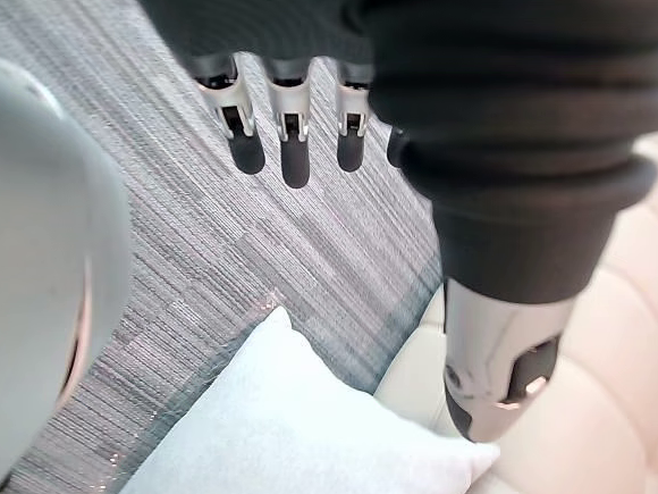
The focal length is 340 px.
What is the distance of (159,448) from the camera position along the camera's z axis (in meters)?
0.504

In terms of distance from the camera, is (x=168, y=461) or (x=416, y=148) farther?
(x=168, y=461)

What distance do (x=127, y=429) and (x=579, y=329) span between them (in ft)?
2.211

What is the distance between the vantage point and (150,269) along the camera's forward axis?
522mm

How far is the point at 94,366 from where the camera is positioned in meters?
0.482

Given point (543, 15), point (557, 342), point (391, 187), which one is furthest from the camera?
point (391, 187)

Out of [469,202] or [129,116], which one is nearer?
[469,202]

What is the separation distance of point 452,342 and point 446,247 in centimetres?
2.6

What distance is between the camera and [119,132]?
1.683 feet

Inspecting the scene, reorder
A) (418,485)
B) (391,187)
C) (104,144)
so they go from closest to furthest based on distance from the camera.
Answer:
(418,485), (104,144), (391,187)

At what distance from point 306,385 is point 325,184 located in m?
0.375

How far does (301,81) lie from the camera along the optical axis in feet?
0.470

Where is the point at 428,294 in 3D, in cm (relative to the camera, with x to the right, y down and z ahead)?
(23.5, 11.2, 80.5)

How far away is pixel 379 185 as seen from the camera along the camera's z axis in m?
0.749

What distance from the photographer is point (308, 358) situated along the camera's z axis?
551mm

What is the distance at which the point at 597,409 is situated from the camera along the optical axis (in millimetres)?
432

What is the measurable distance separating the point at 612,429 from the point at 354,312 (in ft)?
1.415

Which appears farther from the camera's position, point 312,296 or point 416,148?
point 312,296

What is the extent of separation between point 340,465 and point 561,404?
0.299 m

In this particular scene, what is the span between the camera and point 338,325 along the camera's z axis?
0.682 metres

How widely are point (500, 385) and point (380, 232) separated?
2.210 feet

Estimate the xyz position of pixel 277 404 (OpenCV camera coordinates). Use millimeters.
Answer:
(-71, 216, 476)

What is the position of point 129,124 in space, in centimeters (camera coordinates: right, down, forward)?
(-29.3, -18.1, 52.0)
